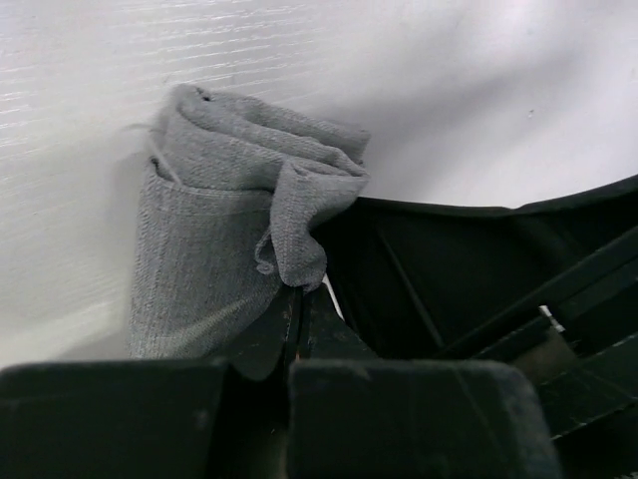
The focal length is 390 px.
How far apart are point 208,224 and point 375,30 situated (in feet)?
0.30

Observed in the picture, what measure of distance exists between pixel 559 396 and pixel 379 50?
4.89 inches

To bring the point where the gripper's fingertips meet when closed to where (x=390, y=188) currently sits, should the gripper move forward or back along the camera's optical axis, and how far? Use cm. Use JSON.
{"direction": "forward", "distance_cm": 3.5}

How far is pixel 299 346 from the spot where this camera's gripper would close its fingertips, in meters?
0.07

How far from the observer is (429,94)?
0.17 meters

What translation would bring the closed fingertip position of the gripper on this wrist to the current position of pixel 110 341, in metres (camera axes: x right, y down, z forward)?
(-0.077, 0.022, 0.002)

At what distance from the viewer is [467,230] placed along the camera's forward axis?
118mm

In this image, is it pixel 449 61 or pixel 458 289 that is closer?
pixel 458 289

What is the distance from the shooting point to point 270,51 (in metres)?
0.12

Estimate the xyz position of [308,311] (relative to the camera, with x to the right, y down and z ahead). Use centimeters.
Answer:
(-0.4, 1.8, 10.7)

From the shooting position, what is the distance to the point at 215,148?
0.375ft

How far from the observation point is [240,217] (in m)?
0.12

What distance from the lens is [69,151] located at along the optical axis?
110 millimetres

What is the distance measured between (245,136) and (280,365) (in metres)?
0.07

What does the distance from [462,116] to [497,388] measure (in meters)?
0.18

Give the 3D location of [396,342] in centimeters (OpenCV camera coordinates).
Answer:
(2.4, 3.1, 12.4)

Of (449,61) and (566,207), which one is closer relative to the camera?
(566,207)

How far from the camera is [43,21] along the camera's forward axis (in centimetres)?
9.3

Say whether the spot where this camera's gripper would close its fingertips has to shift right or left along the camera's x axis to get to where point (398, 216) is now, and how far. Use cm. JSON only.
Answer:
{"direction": "right", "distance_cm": 3.1}

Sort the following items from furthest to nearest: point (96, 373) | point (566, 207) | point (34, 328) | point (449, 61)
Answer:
1. point (449, 61)
2. point (34, 328)
3. point (566, 207)
4. point (96, 373)

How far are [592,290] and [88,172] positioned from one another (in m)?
0.14

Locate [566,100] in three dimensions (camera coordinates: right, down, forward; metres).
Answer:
(0.140, -0.083, 0.220)

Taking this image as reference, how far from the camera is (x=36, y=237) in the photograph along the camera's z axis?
118mm

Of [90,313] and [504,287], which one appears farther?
[90,313]

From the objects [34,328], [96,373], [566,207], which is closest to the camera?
[96,373]

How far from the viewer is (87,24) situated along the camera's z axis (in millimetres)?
97

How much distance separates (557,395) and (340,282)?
0.07 metres
